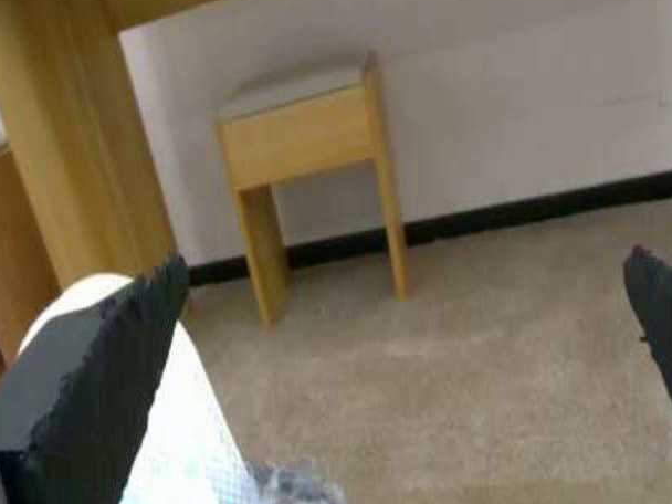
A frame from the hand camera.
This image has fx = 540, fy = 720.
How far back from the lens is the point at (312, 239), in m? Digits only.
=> 1.527
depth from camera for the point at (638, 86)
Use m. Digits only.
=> 1.231
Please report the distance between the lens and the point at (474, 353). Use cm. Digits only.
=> 101.0
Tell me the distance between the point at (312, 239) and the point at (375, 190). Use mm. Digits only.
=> 213
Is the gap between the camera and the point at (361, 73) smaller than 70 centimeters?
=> No
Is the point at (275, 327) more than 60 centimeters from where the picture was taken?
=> Yes
